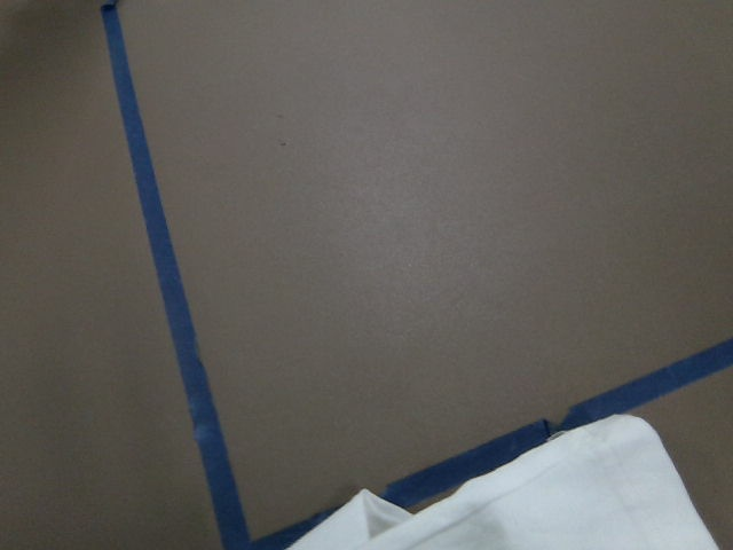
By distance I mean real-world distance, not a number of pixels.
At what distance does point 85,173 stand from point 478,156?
20.8 cm

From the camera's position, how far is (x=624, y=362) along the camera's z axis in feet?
0.73

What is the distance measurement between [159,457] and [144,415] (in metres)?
0.02

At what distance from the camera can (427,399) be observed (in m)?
0.22

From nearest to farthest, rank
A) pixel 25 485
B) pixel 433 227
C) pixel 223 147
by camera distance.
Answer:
pixel 25 485
pixel 433 227
pixel 223 147

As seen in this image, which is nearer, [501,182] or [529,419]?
[529,419]

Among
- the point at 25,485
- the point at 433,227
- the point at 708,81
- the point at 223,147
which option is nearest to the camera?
the point at 25,485

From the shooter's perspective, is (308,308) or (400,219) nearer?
(308,308)

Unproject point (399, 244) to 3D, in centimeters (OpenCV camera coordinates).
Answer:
(1.5, -1.4, 25.4)

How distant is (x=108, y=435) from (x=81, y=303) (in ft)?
0.21

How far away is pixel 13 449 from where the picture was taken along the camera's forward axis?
8.14 inches

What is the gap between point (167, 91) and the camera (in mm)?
310

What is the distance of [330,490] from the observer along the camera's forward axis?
199 mm

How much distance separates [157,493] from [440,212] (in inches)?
6.85

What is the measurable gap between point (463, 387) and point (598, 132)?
16.8cm

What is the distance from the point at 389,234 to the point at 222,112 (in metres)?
0.12

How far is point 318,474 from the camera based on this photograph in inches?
7.93

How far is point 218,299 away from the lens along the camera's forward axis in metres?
0.24

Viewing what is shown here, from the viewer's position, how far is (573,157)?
28.0 cm

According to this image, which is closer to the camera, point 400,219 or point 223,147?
point 400,219

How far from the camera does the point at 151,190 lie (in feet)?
0.89

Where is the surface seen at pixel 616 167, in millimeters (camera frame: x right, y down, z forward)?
(130, -55, 277)

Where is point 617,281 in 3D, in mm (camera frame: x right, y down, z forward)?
(114, 4, 243)
